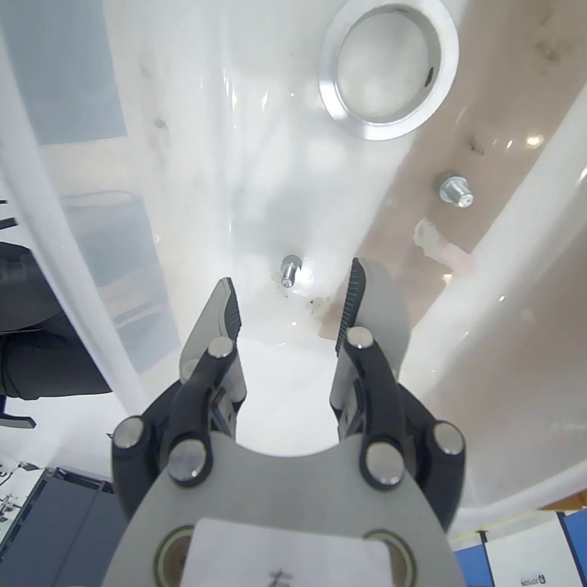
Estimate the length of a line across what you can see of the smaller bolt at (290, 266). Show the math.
Physical span ≈ 2.1 cm
Endpoints: (282, 285), (296, 256)
Apparent span = sqrt((296 - 282)^2 + (285 - 256)^2) = 32 px
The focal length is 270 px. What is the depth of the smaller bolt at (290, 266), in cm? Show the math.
Depth = focal length * physical span / apparent span = 270 * 2.1 / 32 = 17.7 cm
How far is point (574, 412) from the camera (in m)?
0.119
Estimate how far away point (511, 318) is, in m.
0.172
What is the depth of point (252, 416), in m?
0.307
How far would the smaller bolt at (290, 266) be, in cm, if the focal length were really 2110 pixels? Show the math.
Depth = focal length * physical span / apparent span = 2110 * 2.1 / 32 = 138.5 cm
